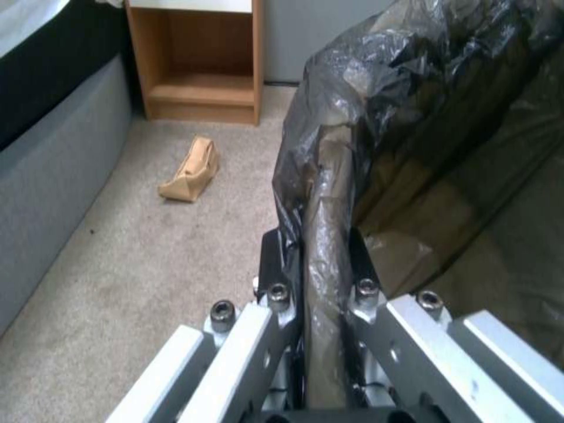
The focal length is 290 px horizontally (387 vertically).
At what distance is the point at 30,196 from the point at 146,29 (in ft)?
2.00

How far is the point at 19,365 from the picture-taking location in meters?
0.45

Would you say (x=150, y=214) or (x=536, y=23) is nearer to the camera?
(x=536, y=23)

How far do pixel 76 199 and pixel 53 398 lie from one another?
342 millimetres

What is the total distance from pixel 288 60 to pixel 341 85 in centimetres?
118.2

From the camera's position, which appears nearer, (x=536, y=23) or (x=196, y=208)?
(x=536, y=23)

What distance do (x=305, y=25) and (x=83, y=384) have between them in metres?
1.11

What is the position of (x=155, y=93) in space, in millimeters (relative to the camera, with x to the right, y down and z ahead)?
(-435, -313, 993)

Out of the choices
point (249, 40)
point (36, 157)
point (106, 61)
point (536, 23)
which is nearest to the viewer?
point (536, 23)

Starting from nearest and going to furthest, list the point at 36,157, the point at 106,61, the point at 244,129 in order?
the point at 36,157 → the point at 106,61 → the point at 244,129

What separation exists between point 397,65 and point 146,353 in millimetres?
489

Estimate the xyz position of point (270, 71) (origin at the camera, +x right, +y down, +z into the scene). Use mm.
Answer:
(-54, -465, 1252)

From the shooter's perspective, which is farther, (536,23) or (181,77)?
(181,77)

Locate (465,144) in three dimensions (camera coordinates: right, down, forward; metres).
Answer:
(0.114, -0.034, 0.183)

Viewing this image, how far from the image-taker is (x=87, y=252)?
60.1 cm

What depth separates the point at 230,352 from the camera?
0.257 feet

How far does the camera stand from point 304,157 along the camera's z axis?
12.4 cm

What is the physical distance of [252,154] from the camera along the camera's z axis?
889 millimetres

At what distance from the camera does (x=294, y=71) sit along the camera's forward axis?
1.25 metres

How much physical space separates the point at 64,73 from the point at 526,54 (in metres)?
0.78

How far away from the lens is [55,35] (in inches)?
22.89

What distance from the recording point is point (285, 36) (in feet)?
3.85

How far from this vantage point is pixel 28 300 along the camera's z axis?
0.52 meters
